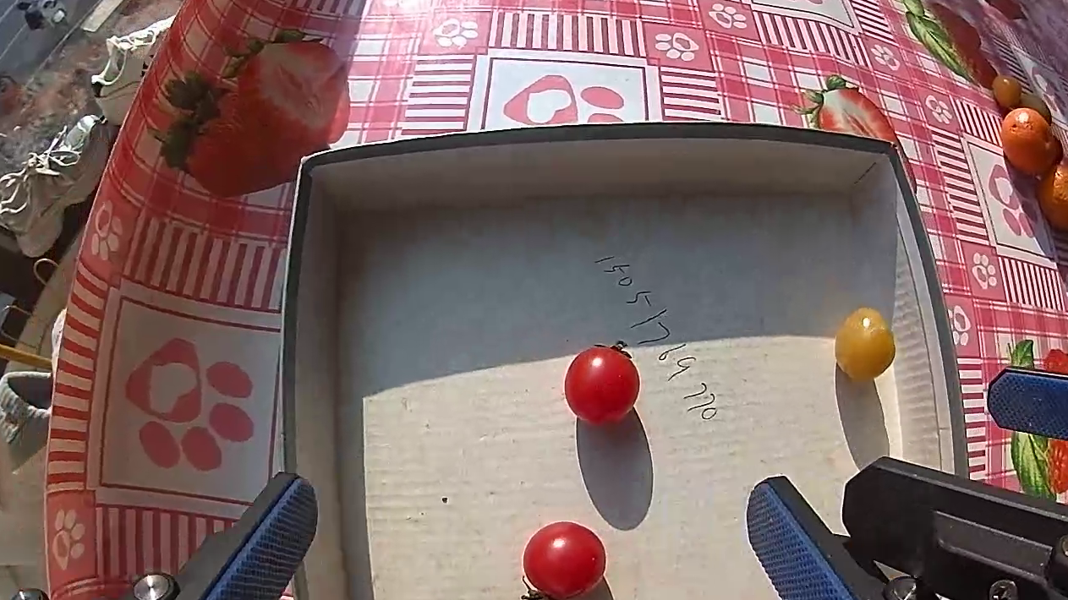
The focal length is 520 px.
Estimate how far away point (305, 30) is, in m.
0.19
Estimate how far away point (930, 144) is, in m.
0.19
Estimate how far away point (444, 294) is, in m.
0.16
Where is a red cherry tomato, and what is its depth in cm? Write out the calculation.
Position in the image: (601, 377)
Opposite edges: (596, 346), (607, 423)
Size in pixels = sqrt((607 - 596)^2 + (423 - 346)^2) = 78 px
True size: about 2.1 cm
Distance from the camera = focal length * true size / size in pixels = 520 * 2.1 / 78 = 14.0 cm
